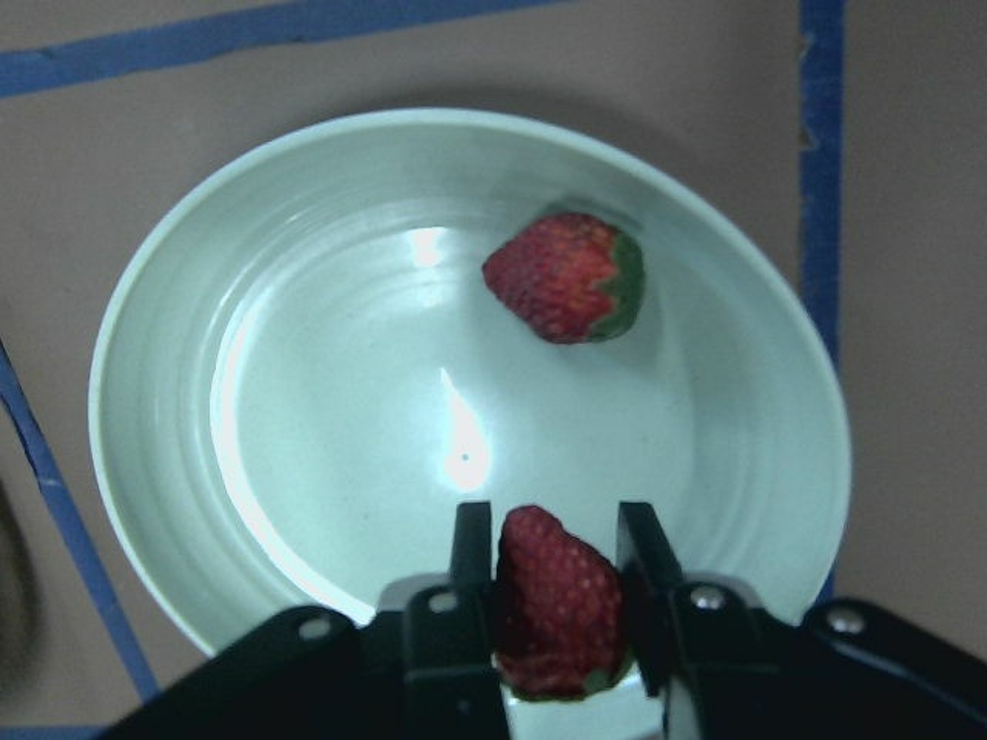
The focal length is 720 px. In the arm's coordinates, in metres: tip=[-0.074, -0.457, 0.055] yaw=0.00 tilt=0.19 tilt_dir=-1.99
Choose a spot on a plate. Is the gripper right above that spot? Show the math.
Plate: at (316, 381)
Spot straight below the gripper: (557, 542)
Error right in the image ≈ -0.069 m
Error up in the image ≈ 0.017 m
Image right, in the arm's axes = (cos(yaw), sin(yaw)) = (cos(0.00), sin(0.00)) = (1.000, 0.000)
Image up, in the arm's axes = (-sin(yaw), cos(yaw)) = (0.000, 1.000)
Move = error right × image right + error up × image up = -0.069 × (1.000, 0.000) + 0.017 × (0.000, 1.000) = (-0.069, 0.017) m
New position = tip + move = (-0.074, -0.457) + (-0.069, 0.017) = (-0.143, -0.440) m
Distance to move = √((-0.069)² + 0.017²) = 0.071 m
Lined up (within 0.02 m)? 0.071 ≥ 0.02, so no
